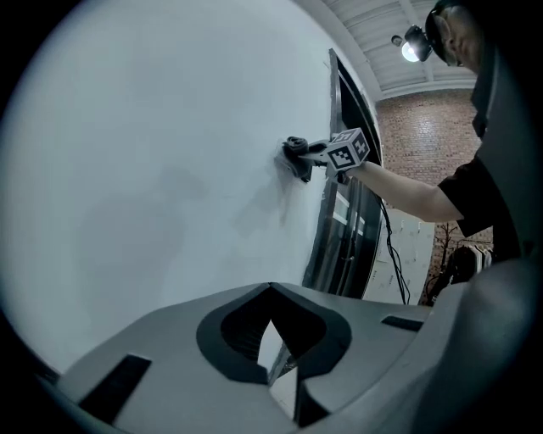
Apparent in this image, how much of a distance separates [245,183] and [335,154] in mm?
226

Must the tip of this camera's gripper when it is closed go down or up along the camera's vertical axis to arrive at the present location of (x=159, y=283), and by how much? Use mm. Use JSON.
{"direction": "down", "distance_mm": 96}

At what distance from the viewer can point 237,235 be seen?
313 mm

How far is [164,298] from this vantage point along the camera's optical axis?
20.1 cm

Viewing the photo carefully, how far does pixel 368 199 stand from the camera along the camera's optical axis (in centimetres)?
166.1

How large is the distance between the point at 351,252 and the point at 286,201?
3.770 feet

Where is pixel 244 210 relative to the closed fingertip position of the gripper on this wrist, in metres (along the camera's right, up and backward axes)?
(-0.074, 0.059, -0.213)

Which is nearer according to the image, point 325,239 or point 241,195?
point 241,195

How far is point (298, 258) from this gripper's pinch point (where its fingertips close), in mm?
375

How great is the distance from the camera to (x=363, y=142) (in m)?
0.225

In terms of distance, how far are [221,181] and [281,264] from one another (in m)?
0.310

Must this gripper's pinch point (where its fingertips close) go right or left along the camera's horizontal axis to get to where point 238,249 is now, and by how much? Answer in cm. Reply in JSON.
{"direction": "left", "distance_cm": 8.9}

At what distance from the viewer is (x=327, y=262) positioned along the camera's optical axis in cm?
100.0

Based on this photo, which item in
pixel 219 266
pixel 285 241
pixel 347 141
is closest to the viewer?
pixel 347 141

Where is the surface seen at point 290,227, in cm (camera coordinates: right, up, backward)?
(6.7, -4.9, -42.4)

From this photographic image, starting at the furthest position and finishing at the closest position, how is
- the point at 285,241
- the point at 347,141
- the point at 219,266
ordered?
1. the point at 285,241
2. the point at 219,266
3. the point at 347,141

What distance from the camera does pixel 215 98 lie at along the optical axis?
24.1cm

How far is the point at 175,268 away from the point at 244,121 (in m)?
0.399

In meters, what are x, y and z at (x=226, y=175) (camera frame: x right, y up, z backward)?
(-0.105, 0.088, -0.288)

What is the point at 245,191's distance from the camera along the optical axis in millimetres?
322

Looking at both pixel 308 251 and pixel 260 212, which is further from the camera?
pixel 308 251

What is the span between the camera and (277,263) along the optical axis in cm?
39.7

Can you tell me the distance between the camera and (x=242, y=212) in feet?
1.045

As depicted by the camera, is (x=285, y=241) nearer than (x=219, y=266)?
No

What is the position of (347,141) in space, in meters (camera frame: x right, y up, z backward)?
(0.154, 0.144, -0.214)

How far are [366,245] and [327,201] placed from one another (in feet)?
5.458
